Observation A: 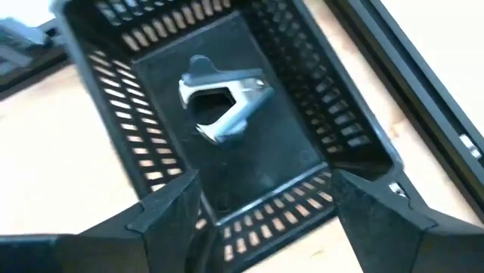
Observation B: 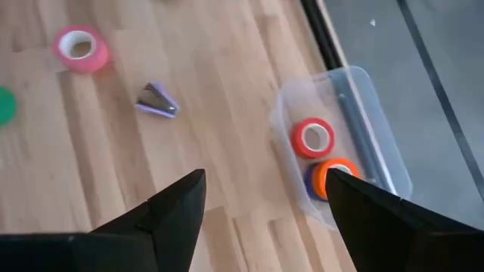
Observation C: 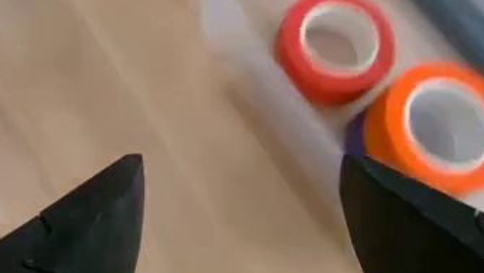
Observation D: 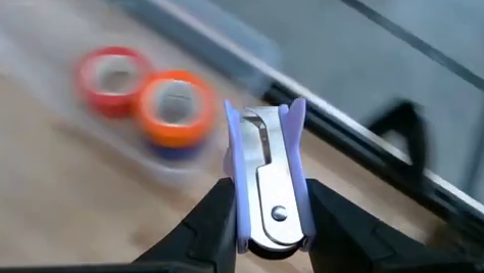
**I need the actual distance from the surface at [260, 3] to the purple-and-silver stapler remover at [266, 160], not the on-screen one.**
Roughly 156.2 cm in a straight line.

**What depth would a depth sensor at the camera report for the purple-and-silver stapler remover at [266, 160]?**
The depth is 10.7 cm.

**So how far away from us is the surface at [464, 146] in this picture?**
Looks like 144.6 cm.

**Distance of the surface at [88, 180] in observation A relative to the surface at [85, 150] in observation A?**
roughly 2.1 cm

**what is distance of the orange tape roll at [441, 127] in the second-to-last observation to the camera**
Close to 22.8 cm.

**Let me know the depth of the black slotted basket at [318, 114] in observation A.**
Roughly 15.3 cm.

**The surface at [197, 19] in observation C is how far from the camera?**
I'd say 27.7 cm.

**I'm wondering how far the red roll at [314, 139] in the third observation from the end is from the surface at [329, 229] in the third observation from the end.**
About 14.2 cm, straight-line.

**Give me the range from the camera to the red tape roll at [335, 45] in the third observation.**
I'd say 26.7 cm.

